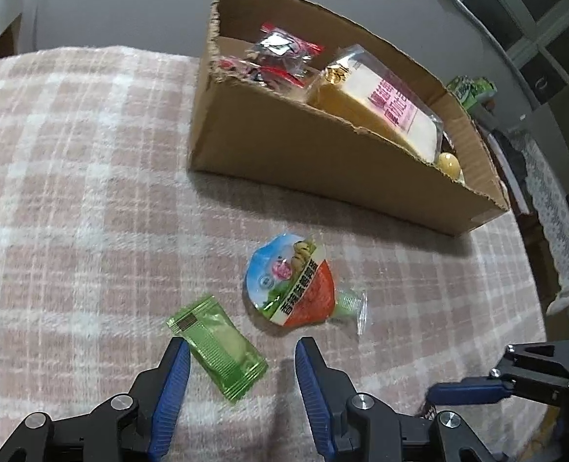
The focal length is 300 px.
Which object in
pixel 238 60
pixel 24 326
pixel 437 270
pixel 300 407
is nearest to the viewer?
pixel 24 326

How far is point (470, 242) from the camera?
0.903 ft

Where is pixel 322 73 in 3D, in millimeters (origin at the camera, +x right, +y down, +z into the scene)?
(31, -119, 203)

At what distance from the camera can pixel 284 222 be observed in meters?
0.169

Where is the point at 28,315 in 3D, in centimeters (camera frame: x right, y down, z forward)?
(-10.6, 3.2, 8.8)

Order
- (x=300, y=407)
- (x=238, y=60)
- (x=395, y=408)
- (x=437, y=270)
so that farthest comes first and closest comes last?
1. (x=437, y=270)
2. (x=238, y=60)
3. (x=395, y=408)
4. (x=300, y=407)

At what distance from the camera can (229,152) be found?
14.3 cm

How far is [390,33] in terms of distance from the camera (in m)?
0.601

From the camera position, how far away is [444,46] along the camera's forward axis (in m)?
0.631

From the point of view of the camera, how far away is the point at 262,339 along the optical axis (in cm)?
13.5

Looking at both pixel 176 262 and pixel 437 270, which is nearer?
pixel 176 262

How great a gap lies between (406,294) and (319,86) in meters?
0.158

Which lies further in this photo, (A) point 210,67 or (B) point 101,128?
(B) point 101,128

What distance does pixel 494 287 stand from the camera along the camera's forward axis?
0.272m

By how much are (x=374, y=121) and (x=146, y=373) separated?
20.9 cm

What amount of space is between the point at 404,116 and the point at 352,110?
4.7 cm

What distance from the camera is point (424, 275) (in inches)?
8.34

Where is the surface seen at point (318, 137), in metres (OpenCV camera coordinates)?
(0.016, -0.043, 0.133)

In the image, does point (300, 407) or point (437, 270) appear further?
point (437, 270)

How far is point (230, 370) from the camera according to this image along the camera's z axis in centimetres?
12.0

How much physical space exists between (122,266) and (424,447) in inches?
5.22

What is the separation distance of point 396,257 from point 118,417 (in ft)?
0.630

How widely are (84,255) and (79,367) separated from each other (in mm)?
49
